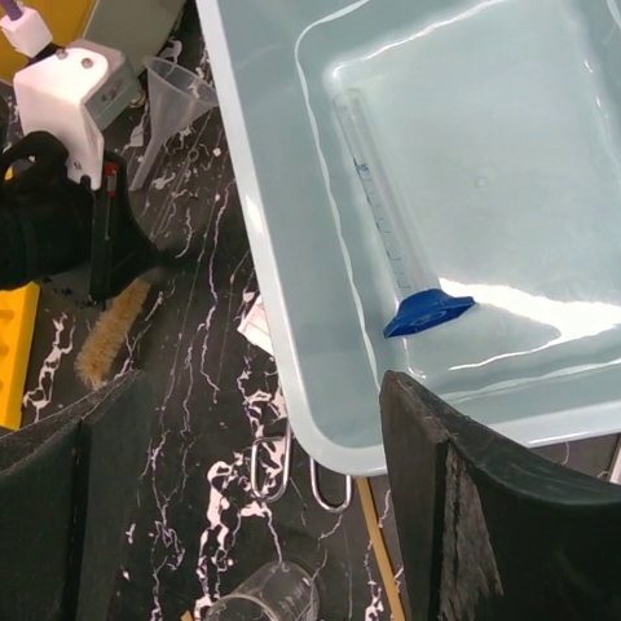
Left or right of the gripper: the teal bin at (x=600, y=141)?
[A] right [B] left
A
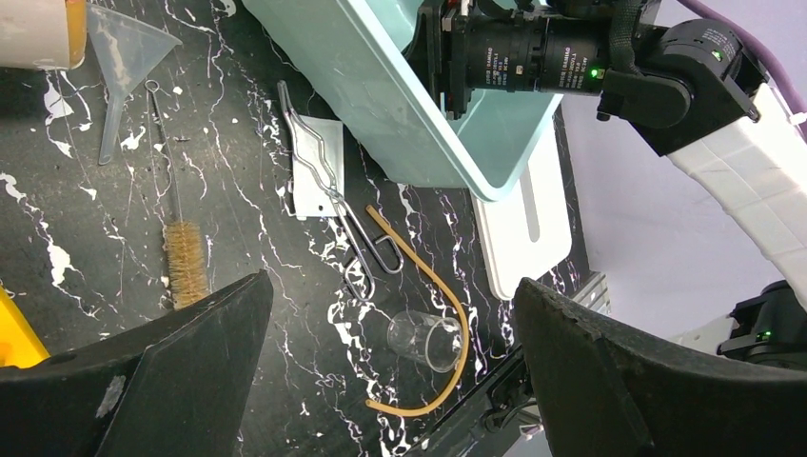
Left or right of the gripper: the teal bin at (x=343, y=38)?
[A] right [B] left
B
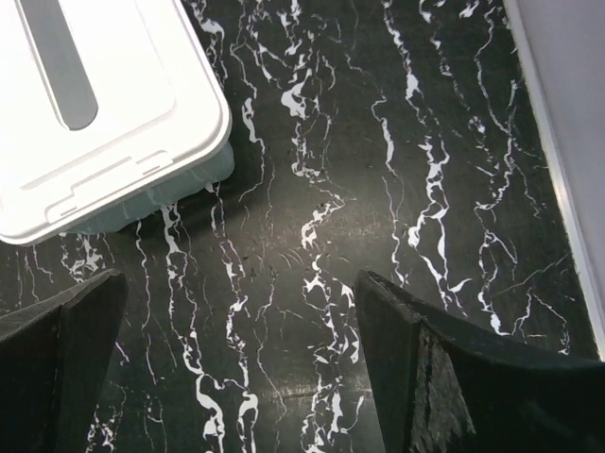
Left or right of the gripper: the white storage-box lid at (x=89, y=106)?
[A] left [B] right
A
